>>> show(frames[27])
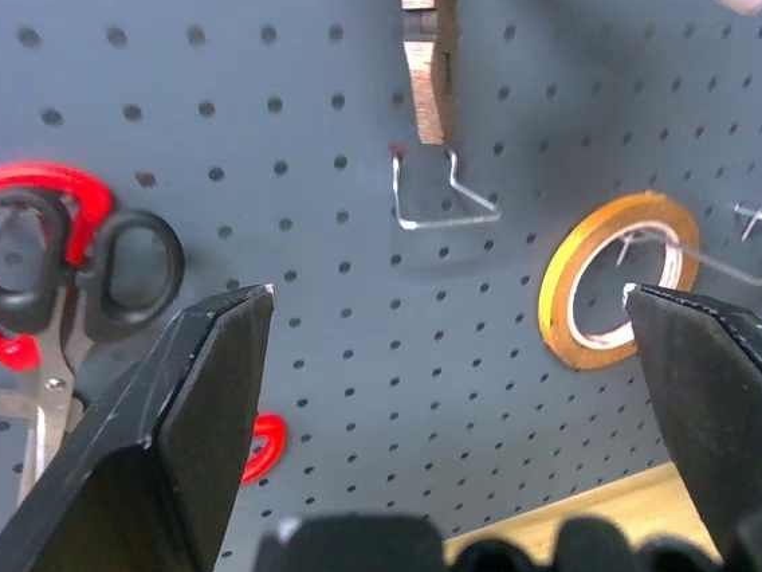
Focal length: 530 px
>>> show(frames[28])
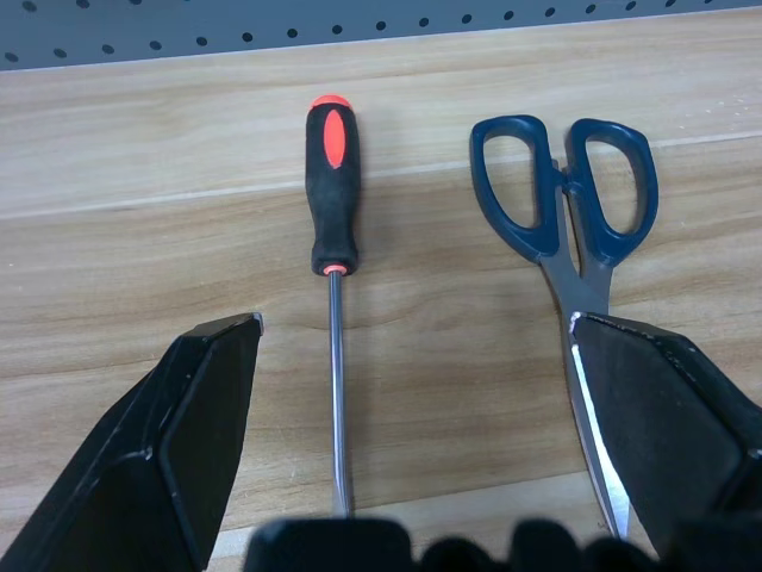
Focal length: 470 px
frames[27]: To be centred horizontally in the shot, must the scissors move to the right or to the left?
right
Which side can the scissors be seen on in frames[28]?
right
